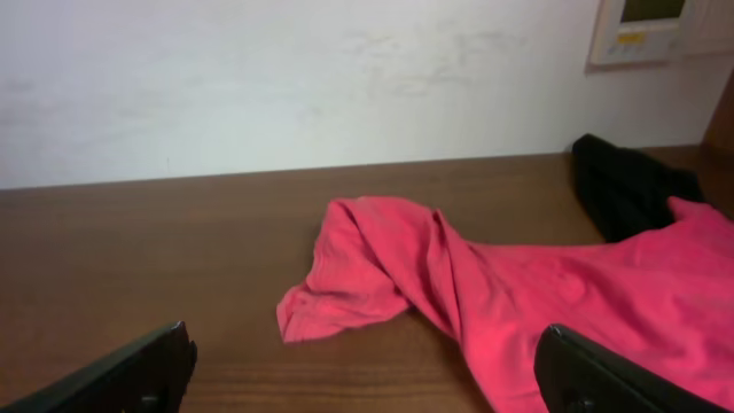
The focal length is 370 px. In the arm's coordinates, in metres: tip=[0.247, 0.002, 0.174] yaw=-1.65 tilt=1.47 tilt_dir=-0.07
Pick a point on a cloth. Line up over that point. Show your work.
Cloth: at (638, 291)
Where the gripper would land: below the image
Gap right in the image ~ 0.216 m
Gap up in the image ~ 0.167 m
Image right, in the arm's axes = (cos(yaw), sin(yaw)) = (cos(-1.65), sin(-1.65)) = (-0.079, -0.997)
Image up, in the arm's axes = (-sin(yaw), cos(yaw)) = (0.997, -0.079)
Move = gap right * image right + gap up * image up = 0.216 * (-0.079, -0.997) + 0.167 * (0.997, -0.079) = (0.149, -0.229) m
New position = tip + move = (0.247, 0.002) + (0.149, -0.229) = (0.396, -0.227) m
Distance to move = sqrt(0.149**2 + (-0.229)**2) = 0.273 m
Lined up already (within 0.02 m)? 0.273 >= 0.02, so no
